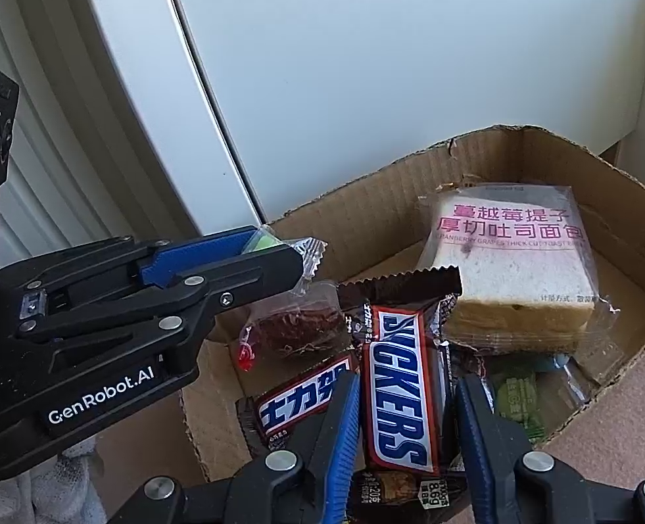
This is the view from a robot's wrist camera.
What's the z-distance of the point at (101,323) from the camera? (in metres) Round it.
0.11
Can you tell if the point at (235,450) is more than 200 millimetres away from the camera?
no
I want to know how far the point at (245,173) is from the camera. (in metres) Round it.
0.25
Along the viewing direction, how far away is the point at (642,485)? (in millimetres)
52
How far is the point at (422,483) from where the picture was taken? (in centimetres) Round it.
9
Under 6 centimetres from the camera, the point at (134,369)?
no
